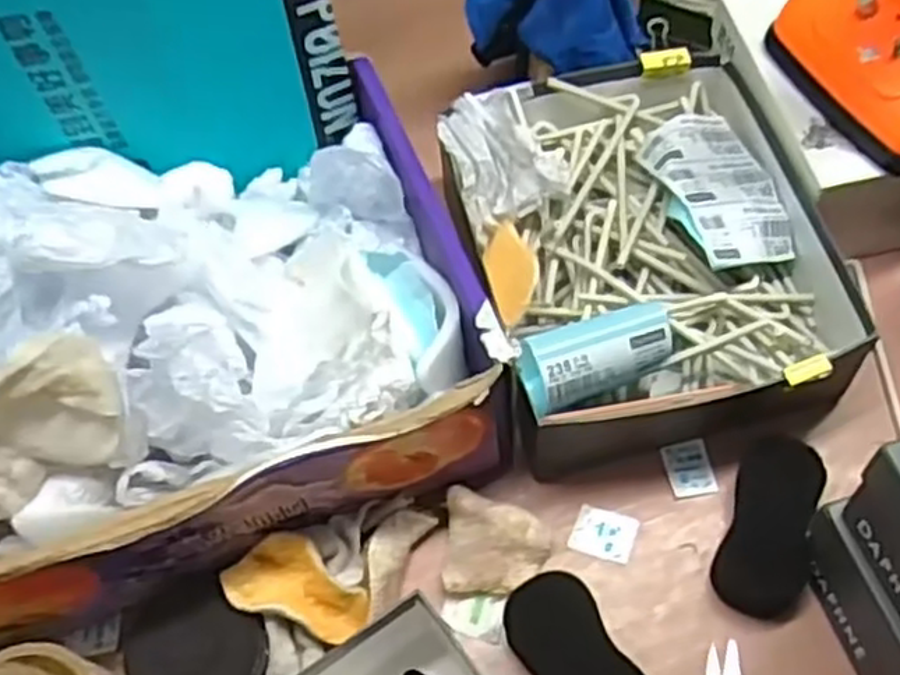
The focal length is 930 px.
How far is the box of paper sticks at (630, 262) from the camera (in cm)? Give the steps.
Edge pixels: (605, 70), (710, 436)
Actual size ≈ 30.0 cm
Apparent size = √((710 − 605)² + (436 − 70)²) = 381 px
Distance from the camera = focal length × actual size / apparent size = 930 × 30.0 / 381 = 73.2 cm
